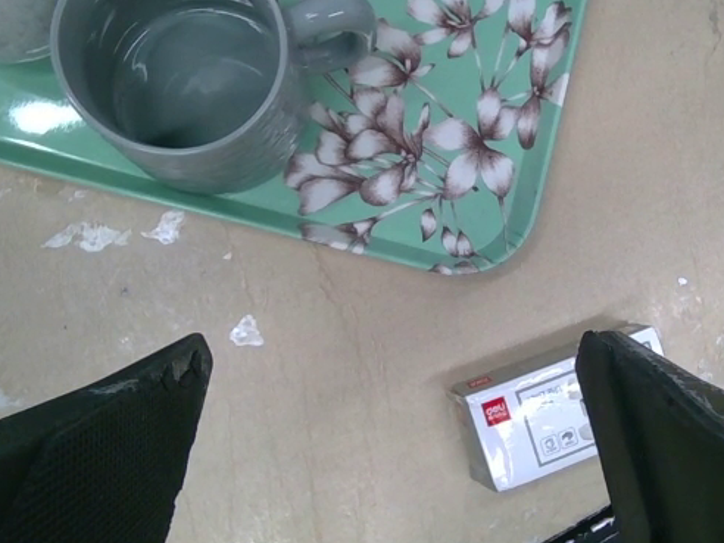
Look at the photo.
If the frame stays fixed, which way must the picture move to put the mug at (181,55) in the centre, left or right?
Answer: right
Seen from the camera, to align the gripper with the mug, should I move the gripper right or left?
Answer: left
